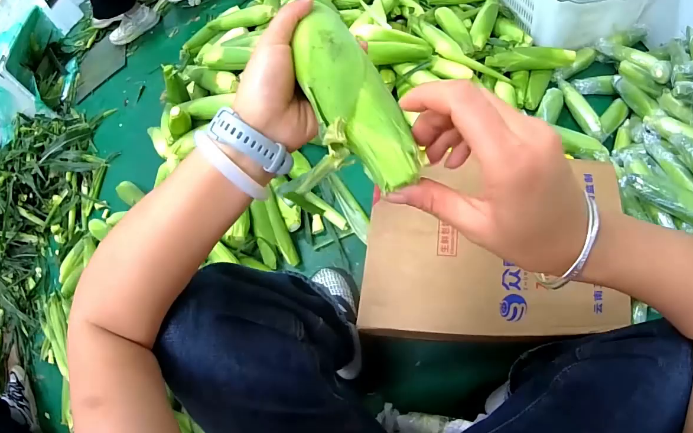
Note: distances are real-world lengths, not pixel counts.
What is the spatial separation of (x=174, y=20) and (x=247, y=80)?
150.9 cm

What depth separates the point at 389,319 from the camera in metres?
0.503

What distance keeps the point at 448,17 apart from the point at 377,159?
88.3 cm

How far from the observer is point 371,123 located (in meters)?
0.186

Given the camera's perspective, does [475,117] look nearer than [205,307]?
Yes

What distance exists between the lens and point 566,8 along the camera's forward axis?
675 millimetres

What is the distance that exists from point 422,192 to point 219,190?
0.128 metres

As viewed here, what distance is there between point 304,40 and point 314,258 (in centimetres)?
58.7

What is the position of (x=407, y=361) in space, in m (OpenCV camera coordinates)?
(0.113, 0.280, 0.653)

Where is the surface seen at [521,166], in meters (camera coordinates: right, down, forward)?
(0.077, -0.021, 0.146)

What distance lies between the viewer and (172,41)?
4.067 feet

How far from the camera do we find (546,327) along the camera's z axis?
1.511ft

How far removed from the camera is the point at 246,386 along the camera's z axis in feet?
0.896

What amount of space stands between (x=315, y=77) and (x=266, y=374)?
0.786ft

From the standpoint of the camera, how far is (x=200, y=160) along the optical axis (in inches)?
8.81

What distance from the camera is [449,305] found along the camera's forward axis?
1.614ft

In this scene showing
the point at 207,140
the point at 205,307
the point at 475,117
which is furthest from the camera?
the point at 205,307

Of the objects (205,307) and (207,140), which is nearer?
(207,140)

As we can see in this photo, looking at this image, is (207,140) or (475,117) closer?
(475,117)

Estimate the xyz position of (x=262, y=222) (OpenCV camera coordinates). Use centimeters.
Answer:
(-18.2, 1.4, 77.3)

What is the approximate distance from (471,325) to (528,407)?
17.6 cm

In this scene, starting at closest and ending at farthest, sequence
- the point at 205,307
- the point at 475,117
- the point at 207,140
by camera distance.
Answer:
1. the point at 475,117
2. the point at 207,140
3. the point at 205,307

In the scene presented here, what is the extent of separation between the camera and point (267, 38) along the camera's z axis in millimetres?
222
